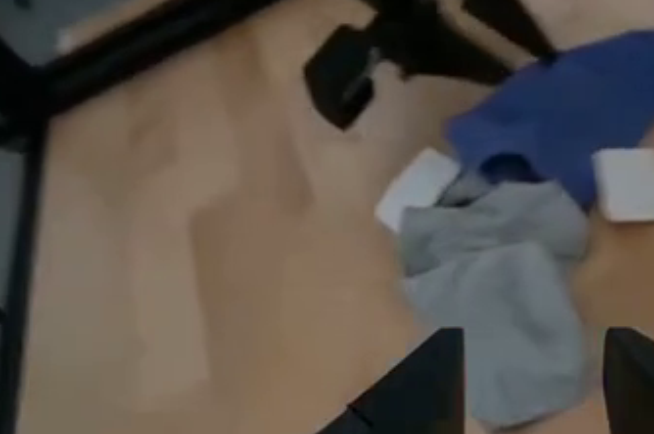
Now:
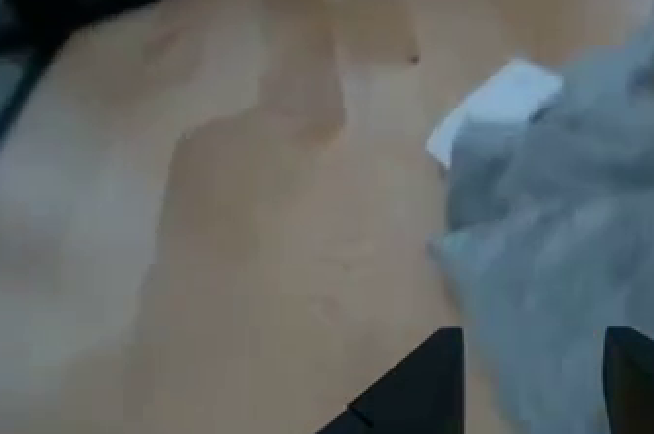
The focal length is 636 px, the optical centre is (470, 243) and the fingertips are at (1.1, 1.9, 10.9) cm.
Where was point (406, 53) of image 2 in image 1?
[346, 134]
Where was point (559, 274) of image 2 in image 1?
[471, 304]
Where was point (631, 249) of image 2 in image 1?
[508, 283]
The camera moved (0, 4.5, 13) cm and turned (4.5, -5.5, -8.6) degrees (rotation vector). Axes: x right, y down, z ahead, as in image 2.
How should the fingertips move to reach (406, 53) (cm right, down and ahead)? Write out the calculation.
Match in image 1: (346, 134)
Lens distortion: small
Corrected for the turn = (346, 134) rotated by (-4.5, 5.5, 8.6) degrees = (423, 173)
Shift in y = 173 - 53 = 120 px
Pixels from centre = 173 - 243 = -70 px
Depth = (focal length * move down - pixels from centre * move ahead) / shift = (636 * 4.5 - (-70) * 13) / 120 = (2862 - (-910)) / 120 = 3772 / 120 = 31.4 cm
Right of the camera = (x - centre x) * depth / focal length = (406 - 470) * 31.4 / 636 = -3.2 cm
Down from the camera = (y - centre y) * depth / focal length = (53 - 243) * 31.4 / 636 = -9.4 cm
From the fingertips = (right, down, depth) - fingertips = (-3.2, -9.4, 31.4) - (1.1, 1.9, 10.9) = (-4.3, -11.3, 20.5) cm
Is that point where the fingertips would close? no
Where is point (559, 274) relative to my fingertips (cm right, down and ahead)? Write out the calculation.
Match in image 1: (471, 304)
Lens distortion: small
Corrected for the turn = (471, 304) rotated by (-4.5, 5.5, 8.6) degrees = (519, 359)
Shift in y = 359 - 274 = 85 px
Pixels from centre = 359 - 243 = 116 px
Depth = (focal length * move down - pixels from centre * move ahead) / shift = (636 * 4.5 - 116 * 13) / 85 = (2862 - 1508) / 85 = 1354 / 85 = 15.9 cm
Right of the camera = (x - centre x) * depth / focal length = (559 - 470) * 15.9 / 636 = 2.2 cm
Down from the camera = (y - centre y) * depth / focal length = (274 - 243) * 15.9 / 636 = 0.8 cm
From the fingertips = (right, down, depth) - fingertips = (2.2, 0.8, 15.9) - (1.1, 1.9, 10.9) = (1.1, -1.1, 5.0) cm
Is that point where the fingertips would close? no
